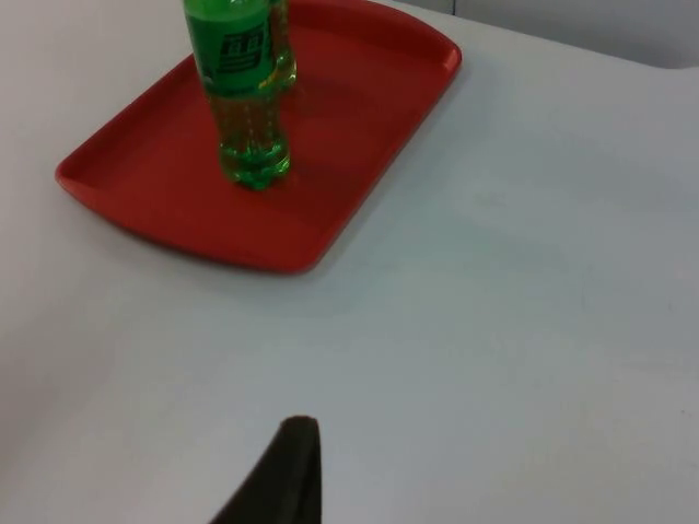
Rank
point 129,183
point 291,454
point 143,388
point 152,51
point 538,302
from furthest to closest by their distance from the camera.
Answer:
1. point 152,51
2. point 129,183
3. point 538,302
4. point 143,388
5. point 291,454

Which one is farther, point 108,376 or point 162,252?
point 162,252

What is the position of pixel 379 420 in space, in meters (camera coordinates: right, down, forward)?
(0.019, 0.102, 0.426)

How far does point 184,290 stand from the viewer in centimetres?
50.6

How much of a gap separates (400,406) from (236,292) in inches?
6.10

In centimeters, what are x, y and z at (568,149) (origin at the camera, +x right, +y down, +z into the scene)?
(19.6, -10.1, 60.6)

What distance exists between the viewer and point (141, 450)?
41.7cm

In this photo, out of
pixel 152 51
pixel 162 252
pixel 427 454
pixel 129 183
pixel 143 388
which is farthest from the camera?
pixel 152 51

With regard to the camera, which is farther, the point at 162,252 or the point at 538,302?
the point at 162,252

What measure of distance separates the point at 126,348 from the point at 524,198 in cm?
33.8

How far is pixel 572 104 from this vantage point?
0.651m

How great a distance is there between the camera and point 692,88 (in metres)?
0.664

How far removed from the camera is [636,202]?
556 millimetres

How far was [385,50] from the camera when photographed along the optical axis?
0.720m

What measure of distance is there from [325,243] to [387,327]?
0.293 ft

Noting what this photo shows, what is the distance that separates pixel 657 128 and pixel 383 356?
0.359 metres

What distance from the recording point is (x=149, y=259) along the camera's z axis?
0.527 metres

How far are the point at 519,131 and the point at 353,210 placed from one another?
0.615ft

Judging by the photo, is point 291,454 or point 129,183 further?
point 129,183

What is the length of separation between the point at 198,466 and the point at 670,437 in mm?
291

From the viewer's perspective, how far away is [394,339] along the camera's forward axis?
0.469 metres

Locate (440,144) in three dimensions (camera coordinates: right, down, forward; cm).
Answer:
(8.3, -10.7, 61.5)

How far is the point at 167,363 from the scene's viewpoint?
1.511 ft
